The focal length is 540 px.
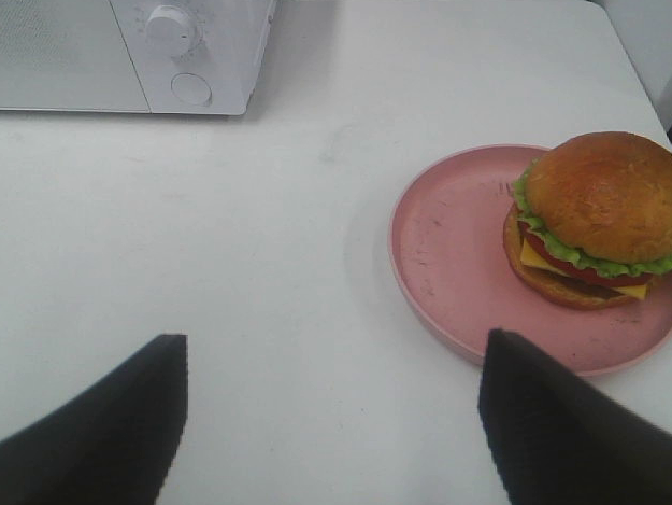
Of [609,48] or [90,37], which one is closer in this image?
[90,37]

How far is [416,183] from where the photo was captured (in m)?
0.440

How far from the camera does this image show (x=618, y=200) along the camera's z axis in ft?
1.087

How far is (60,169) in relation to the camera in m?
0.483

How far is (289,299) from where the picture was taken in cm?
39.7

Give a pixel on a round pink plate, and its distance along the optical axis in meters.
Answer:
(453, 262), 0.416 meters

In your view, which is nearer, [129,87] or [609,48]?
[129,87]

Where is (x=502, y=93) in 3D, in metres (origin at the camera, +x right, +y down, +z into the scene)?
(0.169, -0.162, 0.543)

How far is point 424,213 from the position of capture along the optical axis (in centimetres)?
44.4

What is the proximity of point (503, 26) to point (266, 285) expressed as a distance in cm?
43.4

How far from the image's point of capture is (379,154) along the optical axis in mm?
491

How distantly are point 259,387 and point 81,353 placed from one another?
127 mm

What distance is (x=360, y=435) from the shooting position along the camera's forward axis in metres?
0.337

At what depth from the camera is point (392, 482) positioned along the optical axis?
12.62 inches

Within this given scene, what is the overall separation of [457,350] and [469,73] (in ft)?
1.079

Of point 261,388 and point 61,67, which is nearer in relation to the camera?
point 261,388

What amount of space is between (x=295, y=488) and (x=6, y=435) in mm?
183

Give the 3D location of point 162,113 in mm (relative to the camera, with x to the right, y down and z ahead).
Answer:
(-172, -138, 529)
